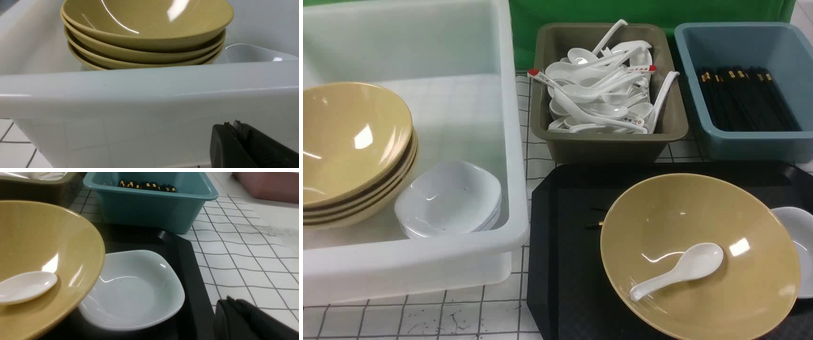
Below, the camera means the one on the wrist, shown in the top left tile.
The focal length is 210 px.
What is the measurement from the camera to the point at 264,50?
33.3 centimetres

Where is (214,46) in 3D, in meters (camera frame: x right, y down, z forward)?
(0.070, -0.044, 0.233)

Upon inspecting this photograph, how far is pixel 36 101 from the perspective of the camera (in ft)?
0.40

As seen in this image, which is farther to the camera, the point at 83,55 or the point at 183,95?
the point at 83,55

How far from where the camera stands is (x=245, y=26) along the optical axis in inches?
17.49

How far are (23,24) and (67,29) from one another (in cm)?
6.0

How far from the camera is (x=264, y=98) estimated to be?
134 millimetres

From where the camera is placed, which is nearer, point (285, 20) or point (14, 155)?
point (14, 155)

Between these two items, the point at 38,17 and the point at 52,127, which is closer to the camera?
the point at 52,127

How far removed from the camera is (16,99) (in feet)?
0.39

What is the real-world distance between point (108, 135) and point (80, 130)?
2.2 cm

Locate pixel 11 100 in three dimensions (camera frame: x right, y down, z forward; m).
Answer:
(-0.079, 0.008, 0.119)

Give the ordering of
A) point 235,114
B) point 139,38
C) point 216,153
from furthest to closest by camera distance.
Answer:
point 139,38, point 235,114, point 216,153

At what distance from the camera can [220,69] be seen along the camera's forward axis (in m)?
0.14

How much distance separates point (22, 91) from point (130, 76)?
0.06 meters

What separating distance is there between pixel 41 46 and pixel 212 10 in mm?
228

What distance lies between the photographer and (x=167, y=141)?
0.19 meters

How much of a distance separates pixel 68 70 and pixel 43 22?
0.249ft

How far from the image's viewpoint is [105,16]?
32.8cm

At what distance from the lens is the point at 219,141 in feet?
0.34

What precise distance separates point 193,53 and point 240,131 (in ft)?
0.41

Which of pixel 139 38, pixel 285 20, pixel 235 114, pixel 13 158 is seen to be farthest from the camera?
pixel 285 20

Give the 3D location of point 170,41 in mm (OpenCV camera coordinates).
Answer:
(20, -44, 203)
